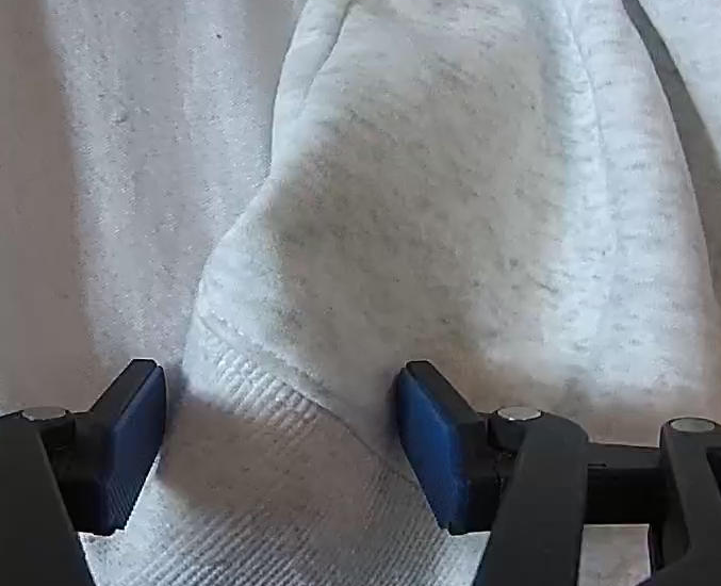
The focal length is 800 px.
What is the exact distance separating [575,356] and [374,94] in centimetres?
6.5

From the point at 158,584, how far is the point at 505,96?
11.7 cm

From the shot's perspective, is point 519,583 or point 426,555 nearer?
point 519,583

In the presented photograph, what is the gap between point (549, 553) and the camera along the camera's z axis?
0.248 feet

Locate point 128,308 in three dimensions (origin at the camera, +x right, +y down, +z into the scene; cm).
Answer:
(-4.6, 0.4, 15.4)

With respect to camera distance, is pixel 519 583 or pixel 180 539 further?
pixel 180 539

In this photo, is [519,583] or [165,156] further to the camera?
[165,156]

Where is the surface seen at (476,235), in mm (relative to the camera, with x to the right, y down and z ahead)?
(23, -11, 155)

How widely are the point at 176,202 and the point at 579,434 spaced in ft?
0.320

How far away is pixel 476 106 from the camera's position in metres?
0.158

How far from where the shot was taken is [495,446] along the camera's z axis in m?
0.110

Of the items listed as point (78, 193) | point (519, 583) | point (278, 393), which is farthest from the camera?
point (78, 193)

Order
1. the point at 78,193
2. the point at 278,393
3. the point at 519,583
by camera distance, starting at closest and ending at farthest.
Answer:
the point at 519,583 < the point at 278,393 < the point at 78,193

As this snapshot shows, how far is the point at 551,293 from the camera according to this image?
0.511 ft

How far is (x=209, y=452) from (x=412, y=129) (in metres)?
0.072

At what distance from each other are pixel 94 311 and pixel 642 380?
108mm

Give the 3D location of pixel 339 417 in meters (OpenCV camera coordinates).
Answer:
(-0.003, 0.021, 0.136)

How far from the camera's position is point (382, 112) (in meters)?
0.150

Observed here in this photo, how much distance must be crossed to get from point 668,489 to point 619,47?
0.103 metres

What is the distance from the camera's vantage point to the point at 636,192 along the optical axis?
0.151m

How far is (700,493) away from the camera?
0.275ft

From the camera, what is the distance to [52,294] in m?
0.149

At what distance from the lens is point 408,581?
0.480ft
